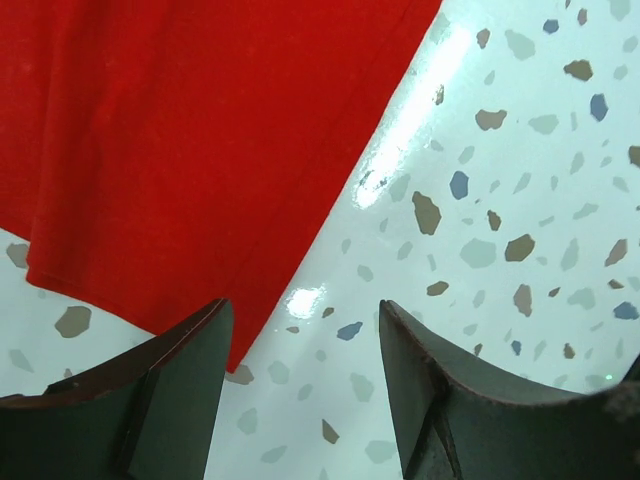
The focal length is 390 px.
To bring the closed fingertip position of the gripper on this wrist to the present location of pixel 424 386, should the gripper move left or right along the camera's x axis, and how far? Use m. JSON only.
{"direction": "right", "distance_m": 0.030}

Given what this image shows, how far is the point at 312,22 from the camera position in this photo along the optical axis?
19.2cm

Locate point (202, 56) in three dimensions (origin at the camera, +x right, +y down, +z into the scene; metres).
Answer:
(-0.059, -0.089, 0.185)

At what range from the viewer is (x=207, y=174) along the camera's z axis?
19.5 cm

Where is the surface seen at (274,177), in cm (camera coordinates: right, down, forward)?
(-2.7, -3.4, 20.2)

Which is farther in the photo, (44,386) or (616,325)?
(616,325)

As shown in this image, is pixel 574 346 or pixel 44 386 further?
pixel 574 346

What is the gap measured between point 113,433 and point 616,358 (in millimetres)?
319

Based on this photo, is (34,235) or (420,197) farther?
(420,197)

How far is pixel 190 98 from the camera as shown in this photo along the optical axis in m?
0.19

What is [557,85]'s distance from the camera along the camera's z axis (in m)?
0.23

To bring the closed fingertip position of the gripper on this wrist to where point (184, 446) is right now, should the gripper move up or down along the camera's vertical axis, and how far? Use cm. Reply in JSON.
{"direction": "down", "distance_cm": 2.6}

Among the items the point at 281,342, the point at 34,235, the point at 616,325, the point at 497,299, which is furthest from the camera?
the point at 616,325

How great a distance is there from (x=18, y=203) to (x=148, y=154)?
0.06 m

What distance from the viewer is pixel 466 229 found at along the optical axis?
0.23 meters

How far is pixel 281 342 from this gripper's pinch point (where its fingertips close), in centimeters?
8.0

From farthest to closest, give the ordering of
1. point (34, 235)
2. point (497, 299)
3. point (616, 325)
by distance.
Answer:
point (616, 325), point (497, 299), point (34, 235)

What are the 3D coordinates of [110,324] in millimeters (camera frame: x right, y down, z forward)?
(-112, 42, 200)

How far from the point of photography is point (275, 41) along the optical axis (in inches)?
7.48

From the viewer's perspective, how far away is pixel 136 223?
193 mm

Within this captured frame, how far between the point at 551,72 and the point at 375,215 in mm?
132

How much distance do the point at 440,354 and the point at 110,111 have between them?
180 millimetres

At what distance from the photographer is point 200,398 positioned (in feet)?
0.35

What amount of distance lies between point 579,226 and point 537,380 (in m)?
0.11

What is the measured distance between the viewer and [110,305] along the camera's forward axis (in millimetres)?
198

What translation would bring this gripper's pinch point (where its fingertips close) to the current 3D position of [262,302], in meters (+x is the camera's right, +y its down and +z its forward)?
(-0.027, 0.008, 0.065)
